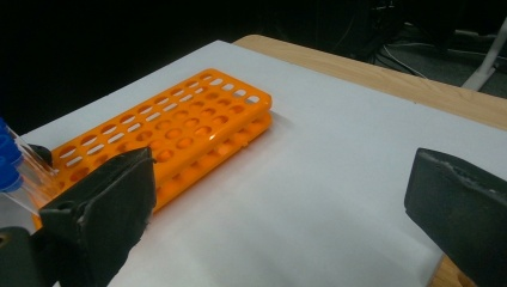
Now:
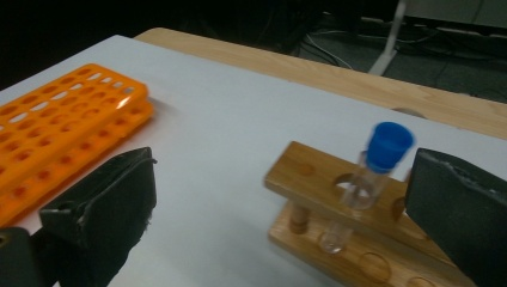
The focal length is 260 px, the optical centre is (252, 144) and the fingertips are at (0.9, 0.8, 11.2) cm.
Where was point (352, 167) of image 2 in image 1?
out of view
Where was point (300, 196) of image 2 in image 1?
out of view
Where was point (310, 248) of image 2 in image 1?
out of view
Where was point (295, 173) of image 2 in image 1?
out of view
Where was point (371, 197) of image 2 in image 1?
out of view
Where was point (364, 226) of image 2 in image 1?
out of view
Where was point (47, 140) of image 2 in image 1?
[184, 143]
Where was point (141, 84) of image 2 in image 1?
[266, 94]
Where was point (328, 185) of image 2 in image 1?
out of view
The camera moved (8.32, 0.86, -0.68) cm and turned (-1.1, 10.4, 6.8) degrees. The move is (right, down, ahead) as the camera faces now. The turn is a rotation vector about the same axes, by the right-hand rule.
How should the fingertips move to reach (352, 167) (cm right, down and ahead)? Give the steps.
Match in image 1: out of view, so can't triangulate
Estimated depth ≈ 14.4 cm
Right of the camera = (x - centre x) × depth / focal length = (352 - 252) × 14.4 / 260 = 5.5 cm
Down from the camera = (y - centre y) × depth / focal length = (167 - 144) × 14.4 / 260 = 1.3 cm
Offset = (right, down, depth) - fingertips = (5.5, 1.3, 14.4) - (0.9, 0.8, 11.2) = (4.6, 0.5, 3.2) cm
If I closed now, would that point be between the fingertips? no
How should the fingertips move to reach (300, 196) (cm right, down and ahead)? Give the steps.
Match in image 1: out of view, so can't triangulate
Estimated depth ≈ 13.7 cm
Right of the camera = (x - centre x) × depth / focal length = (300 - 252) × 13.7 / 260 = 2.5 cm
Down from the camera = (y - centre y) × depth / focal length = (196 - 144) × 13.7 / 260 = 2.7 cm
Offset = (right, down, depth) - fingertips = (2.5, 2.7, 13.7) - (0.9, 0.8, 11.2) = (1.6, 1.9, 2.5) cm
If I closed now, would that point be between the fingertips? no
